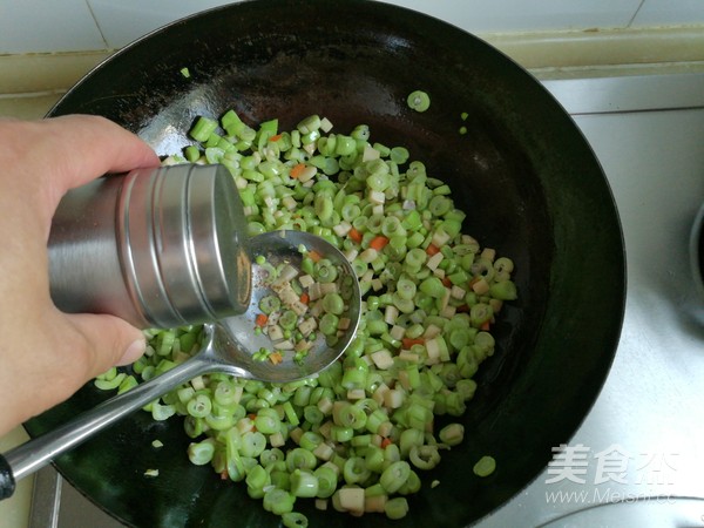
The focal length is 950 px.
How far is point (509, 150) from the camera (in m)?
0.55
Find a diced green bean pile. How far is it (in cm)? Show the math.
Pixel: (392, 343)
Edges: (322, 508), (364, 128)
Span in pixels = √((364 - 322)² + (508 - 128)²) = 382 px
True span ≈ 22.0 cm
Depth = focal length · true span / span in pixels = 950 · 22.0 / 382 = 54.7 cm
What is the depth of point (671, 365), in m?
0.55
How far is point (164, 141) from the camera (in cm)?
56.0
